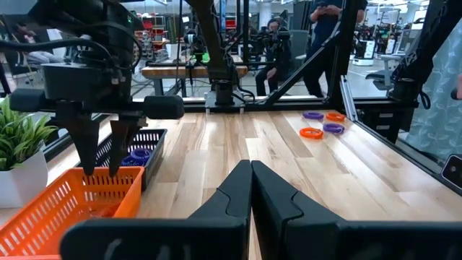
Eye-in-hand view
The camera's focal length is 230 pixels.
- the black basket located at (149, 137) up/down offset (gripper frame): down: 0.120 meters
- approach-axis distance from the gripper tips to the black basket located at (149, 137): 0.355 meters
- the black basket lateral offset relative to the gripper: left: 0.184 meters
